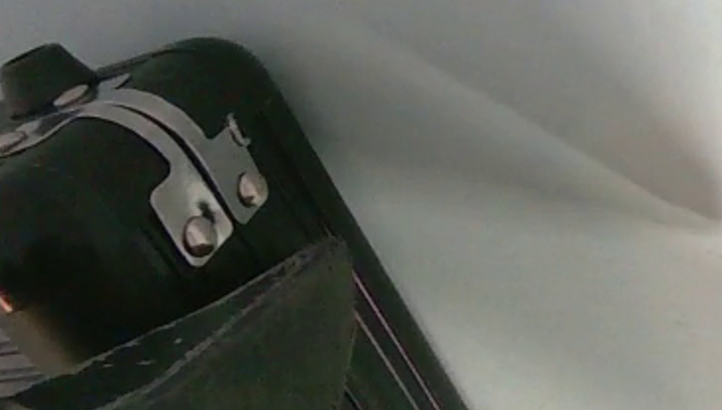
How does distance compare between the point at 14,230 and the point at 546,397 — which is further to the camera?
the point at 546,397

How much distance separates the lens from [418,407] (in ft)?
0.61

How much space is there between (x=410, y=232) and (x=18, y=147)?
2.89 inches

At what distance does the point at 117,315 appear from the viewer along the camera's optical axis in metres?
0.13

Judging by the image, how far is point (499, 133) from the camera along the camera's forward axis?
15.5 centimetres

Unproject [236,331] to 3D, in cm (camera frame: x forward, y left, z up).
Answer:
(10.4, 1.4, -1.4)

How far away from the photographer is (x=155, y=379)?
0.298 ft

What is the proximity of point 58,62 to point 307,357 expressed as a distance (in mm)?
69

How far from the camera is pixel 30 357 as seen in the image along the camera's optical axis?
0.13 m

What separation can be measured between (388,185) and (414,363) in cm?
4.2

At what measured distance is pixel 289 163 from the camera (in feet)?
0.53

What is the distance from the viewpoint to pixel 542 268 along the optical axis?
170mm

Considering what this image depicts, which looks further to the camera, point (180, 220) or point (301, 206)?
point (301, 206)

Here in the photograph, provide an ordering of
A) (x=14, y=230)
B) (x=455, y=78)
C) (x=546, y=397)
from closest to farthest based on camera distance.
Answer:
(x=14, y=230) → (x=455, y=78) → (x=546, y=397)

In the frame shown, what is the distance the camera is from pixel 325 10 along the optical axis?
0.15 metres

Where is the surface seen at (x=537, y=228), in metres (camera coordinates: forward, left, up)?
(0.165, -0.035, -0.005)

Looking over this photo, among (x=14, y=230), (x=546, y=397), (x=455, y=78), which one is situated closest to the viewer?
(x=14, y=230)

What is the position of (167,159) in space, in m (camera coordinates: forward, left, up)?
(0.135, 0.028, 0.007)

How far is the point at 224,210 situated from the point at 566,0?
0.06 m

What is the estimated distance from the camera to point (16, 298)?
12.2 centimetres

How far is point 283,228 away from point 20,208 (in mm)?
43

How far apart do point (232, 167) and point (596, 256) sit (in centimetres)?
7.0

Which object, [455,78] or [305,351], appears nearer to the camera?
[305,351]
